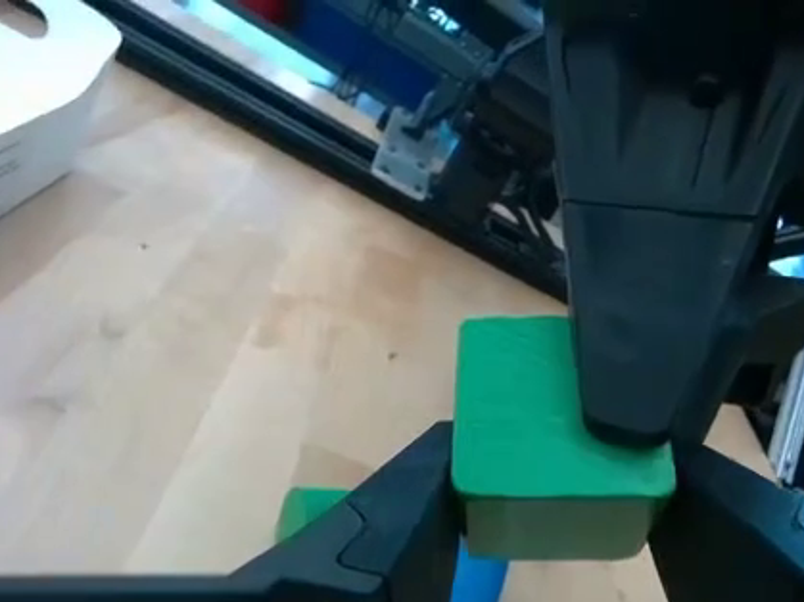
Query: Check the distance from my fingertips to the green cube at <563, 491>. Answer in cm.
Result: 2.8
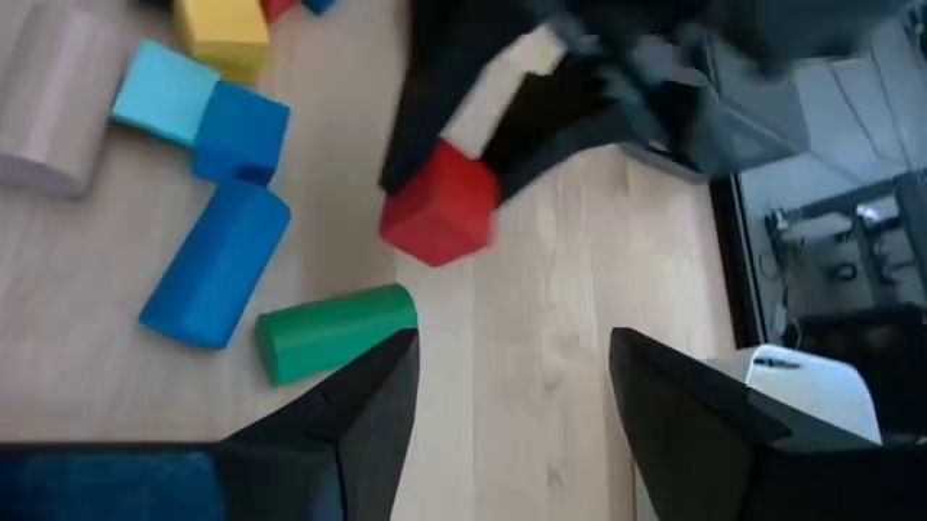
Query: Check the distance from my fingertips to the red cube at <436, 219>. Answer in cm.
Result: 5.8
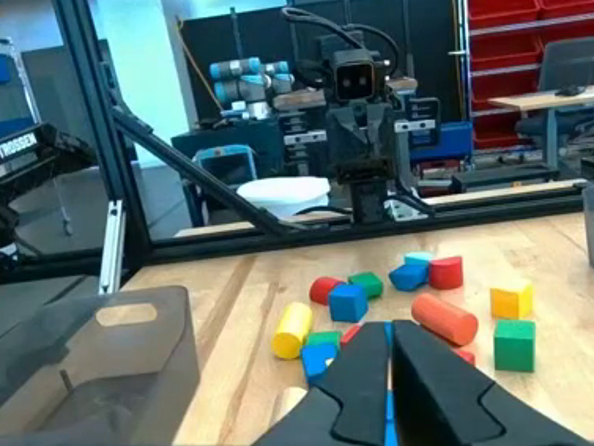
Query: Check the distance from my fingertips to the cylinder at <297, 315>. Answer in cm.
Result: 38.7
